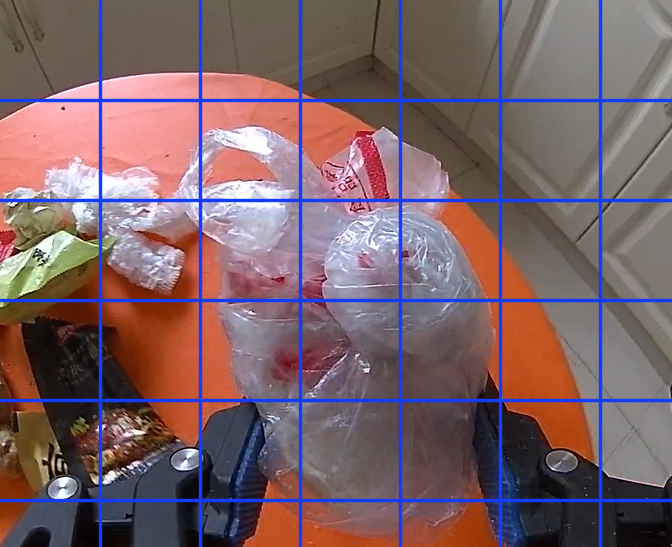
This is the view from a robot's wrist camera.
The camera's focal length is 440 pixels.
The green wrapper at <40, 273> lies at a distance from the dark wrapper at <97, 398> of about 64 millimeters.
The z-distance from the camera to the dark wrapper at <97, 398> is 172 millimeters.
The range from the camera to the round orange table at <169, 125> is 261 millimeters.
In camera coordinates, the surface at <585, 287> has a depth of 965 millimeters.
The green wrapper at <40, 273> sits 176 millimeters from the camera.
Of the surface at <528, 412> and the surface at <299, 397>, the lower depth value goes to the surface at <299, 397>.
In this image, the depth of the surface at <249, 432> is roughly 88 millimeters.
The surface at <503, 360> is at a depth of 197 millimeters.
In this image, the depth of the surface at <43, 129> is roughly 266 millimeters.
